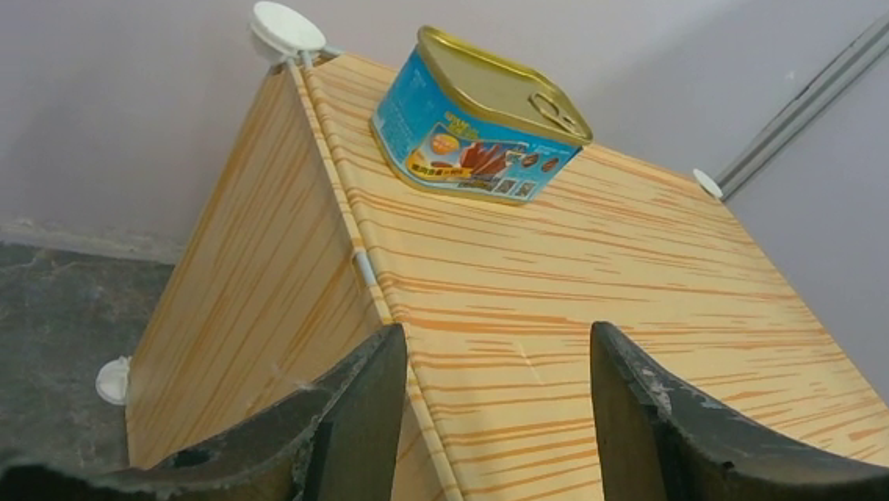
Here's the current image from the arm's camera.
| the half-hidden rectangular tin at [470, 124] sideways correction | Left by 1.1 cm. |
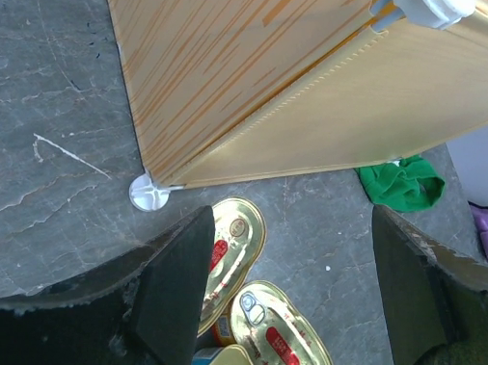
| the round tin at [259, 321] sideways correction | Left by 3.2 cm. |
